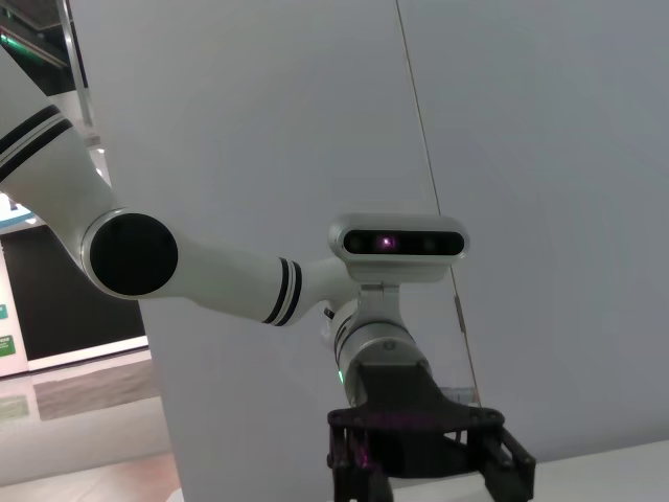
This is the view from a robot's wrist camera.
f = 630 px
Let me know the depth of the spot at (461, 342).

30.0 in

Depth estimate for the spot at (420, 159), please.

30.2 in

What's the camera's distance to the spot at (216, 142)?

30.9 in

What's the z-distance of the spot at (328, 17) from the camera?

30.3 in

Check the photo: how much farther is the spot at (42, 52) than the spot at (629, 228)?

147.0 in

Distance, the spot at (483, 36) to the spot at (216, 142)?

13.6 in

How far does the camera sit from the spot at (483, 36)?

29.9 in

